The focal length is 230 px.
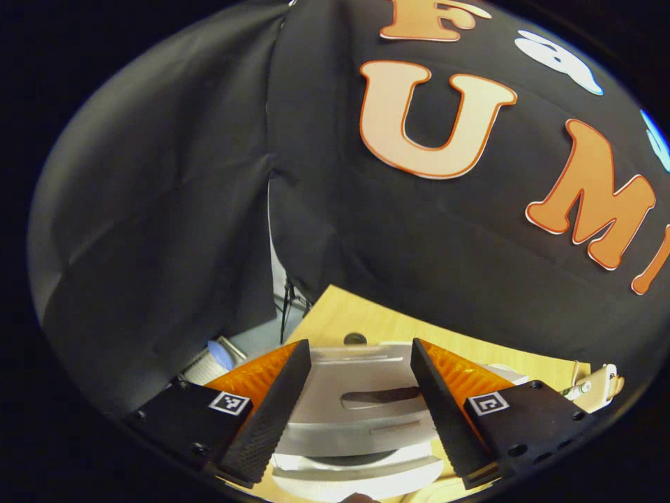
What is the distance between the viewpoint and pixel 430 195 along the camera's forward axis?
17.41 inches

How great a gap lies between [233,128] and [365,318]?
673 millimetres

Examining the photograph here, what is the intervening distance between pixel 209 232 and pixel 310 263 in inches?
16.79

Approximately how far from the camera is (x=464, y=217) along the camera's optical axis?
0.416 m

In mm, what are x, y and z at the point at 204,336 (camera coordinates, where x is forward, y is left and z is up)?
(770, 569, -399)

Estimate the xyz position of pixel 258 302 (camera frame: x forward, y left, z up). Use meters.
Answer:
(1.020, 0.377, -0.276)

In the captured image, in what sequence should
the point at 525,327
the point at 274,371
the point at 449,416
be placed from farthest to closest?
the point at 525,327 > the point at 274,371 > the point at 449,416

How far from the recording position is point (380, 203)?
534 millimetres

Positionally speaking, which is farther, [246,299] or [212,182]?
[246,299]

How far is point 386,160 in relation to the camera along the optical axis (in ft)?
1.526

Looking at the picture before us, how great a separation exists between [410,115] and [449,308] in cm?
57.6

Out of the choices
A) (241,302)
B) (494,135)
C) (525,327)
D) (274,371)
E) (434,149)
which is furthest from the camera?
(241,302)

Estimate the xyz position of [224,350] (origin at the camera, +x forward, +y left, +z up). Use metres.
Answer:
(0.903, 0.559, -0.540)

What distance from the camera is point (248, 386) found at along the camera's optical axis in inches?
3.30

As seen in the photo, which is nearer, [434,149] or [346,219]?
[434,149]

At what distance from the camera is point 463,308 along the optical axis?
0.527 m

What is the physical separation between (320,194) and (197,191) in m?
0.360

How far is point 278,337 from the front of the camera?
1218 millimetres

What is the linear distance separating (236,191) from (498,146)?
0.672 meters

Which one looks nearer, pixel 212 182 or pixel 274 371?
pixel 274 371

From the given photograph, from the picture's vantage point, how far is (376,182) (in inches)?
20.20

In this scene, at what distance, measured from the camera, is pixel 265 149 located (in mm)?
606

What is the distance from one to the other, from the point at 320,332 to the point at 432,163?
1.642 ft
